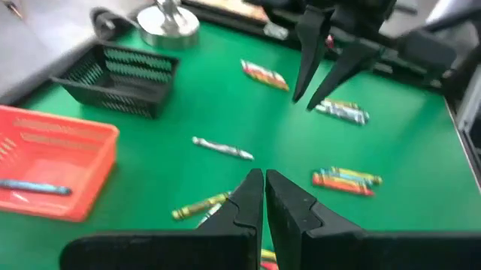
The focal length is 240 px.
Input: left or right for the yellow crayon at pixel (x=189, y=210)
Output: left
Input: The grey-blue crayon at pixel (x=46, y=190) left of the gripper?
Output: yes
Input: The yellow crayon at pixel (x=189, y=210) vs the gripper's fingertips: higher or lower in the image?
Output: lower
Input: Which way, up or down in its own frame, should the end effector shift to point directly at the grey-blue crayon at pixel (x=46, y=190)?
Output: down
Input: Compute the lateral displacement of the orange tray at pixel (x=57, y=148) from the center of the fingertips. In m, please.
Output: left 0.260 metres
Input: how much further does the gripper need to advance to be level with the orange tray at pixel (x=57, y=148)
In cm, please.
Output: approximately 20.2 centimetres
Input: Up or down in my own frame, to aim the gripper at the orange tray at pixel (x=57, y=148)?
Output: down
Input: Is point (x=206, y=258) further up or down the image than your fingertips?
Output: down
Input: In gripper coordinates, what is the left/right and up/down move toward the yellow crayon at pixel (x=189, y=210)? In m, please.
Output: left 0.075 metres, then down 0.130 metres
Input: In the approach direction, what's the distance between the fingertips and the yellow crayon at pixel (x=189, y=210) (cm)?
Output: approximately 15.2 centimetres
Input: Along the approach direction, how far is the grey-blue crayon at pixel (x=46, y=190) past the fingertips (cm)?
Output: approximately 14.8 centimetres
